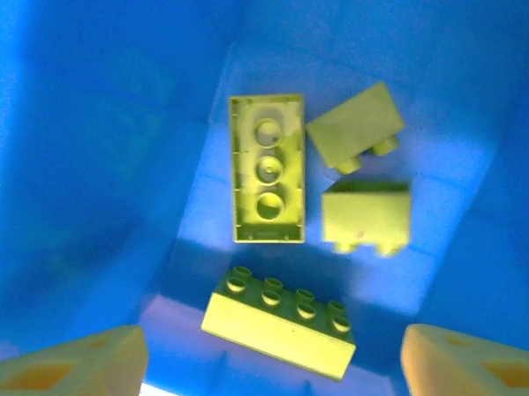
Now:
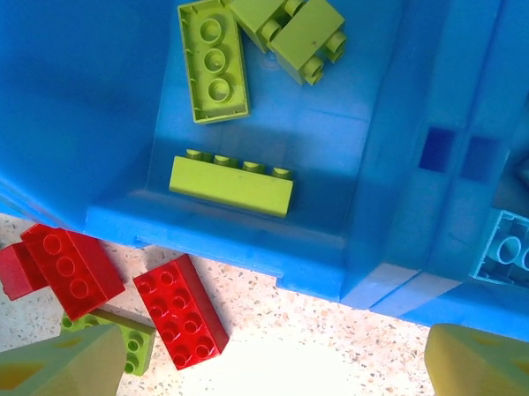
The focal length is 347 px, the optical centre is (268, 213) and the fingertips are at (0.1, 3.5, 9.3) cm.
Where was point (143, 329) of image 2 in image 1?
out of view
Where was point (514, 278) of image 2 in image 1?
out of view
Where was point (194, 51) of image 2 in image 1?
[242, 150]
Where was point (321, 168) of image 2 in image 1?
[380, 303]
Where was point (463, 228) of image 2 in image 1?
out of view
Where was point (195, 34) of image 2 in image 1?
[245, 129]
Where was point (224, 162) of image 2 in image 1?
[274, 308]
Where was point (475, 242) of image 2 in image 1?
out of view
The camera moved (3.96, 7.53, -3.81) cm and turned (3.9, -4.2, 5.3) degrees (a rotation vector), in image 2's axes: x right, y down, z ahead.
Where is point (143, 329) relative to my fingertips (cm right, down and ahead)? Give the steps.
In image 1: out of view, so can't triangulate
Estimated depth ≈ 22.6 cm
Right of the camera = (x - centre x) * depth / focal length = (143 - 268) * 22.6 / 347 = -8.1 cm
Down from the camera = (y - centre y) * depth / focal length = (329 - 213) * 22.6 / 347 = 7.6 cm
Offset = (right, down, depth) - fingertips = (-8.1, 7.6, 22.6) - (0.1, 3.5, 9.3) = (-8.2, 4.1, 13.3) cm
Would closing now pinch that exact spot? no
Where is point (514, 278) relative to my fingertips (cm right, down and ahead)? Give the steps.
In image 1: out of view, so can't triangulate
Estimated depth ≈ 16.6 cm
Right of the camera ≈ 11.9 cm
Down from the camera ≈ 3.2 cm
Offset = (right, down, depth) - fingertips = (11.9, 3.2, 16.6) - (0.1, 3.5, 9.3) = (11.8, -0.3, 7.3) cm
Would closing now pinch that exact spot? no
